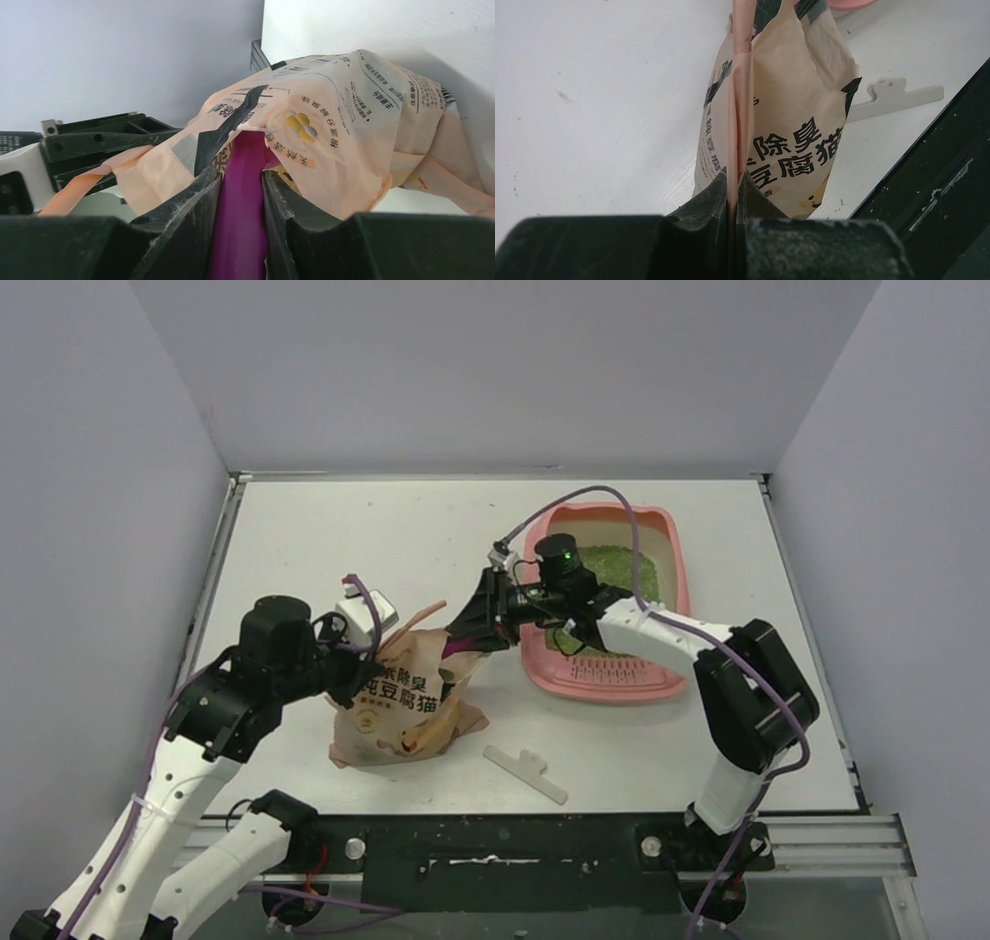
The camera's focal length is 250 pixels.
claw tip to the bag located at (786, 116) distance (centimetres):
4.4
